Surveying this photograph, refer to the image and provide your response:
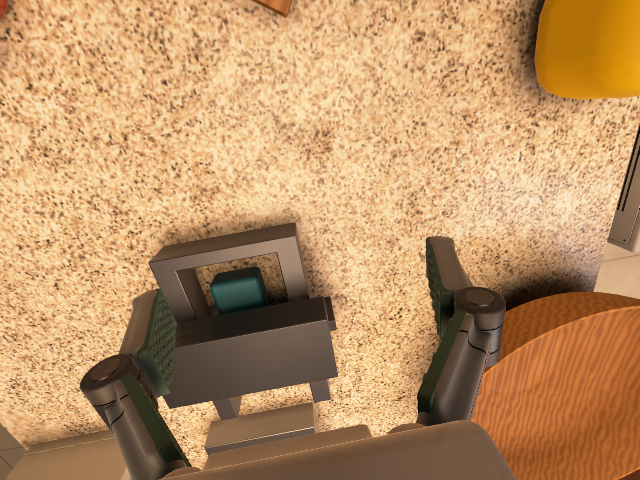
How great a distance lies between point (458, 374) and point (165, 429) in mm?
82

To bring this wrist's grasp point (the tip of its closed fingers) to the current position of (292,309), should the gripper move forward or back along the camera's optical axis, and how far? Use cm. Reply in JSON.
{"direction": "forward", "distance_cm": 22.0}

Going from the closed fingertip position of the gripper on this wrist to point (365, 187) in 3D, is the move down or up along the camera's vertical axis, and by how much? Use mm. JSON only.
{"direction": "up", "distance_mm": 95}

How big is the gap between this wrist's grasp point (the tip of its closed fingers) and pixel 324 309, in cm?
22.0

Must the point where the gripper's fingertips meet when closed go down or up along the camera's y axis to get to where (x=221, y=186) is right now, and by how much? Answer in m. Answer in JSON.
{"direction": "up", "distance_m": 0.093}

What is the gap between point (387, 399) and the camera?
57.8 cm

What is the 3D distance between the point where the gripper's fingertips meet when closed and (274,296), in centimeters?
31.6

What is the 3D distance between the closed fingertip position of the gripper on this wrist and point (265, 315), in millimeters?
238

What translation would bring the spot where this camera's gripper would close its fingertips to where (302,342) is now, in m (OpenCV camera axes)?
(-0.010, 0.105, 0.203)

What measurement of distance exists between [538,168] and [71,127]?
23.91 inches

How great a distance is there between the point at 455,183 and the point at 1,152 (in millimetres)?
575

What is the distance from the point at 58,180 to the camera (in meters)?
0.363

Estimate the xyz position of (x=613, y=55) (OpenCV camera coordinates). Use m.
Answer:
(0.255, -0.161, 0.252)

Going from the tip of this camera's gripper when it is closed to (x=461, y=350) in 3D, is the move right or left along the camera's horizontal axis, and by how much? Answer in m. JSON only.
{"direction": "right", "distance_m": 0.053}

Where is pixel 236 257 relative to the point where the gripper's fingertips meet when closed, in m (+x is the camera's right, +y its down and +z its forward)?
(-0.095, 0.000, 0.215)

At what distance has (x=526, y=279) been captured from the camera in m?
0.488

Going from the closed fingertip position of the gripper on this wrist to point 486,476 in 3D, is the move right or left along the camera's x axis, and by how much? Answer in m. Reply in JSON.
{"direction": "right", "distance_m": 0.038}

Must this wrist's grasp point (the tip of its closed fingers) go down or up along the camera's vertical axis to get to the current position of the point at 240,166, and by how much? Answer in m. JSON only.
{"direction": "up", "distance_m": 0.117}

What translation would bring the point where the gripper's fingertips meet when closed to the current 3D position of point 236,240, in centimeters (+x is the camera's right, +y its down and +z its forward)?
(-9.9, -2.2, 22.6)

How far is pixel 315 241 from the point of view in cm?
42.7
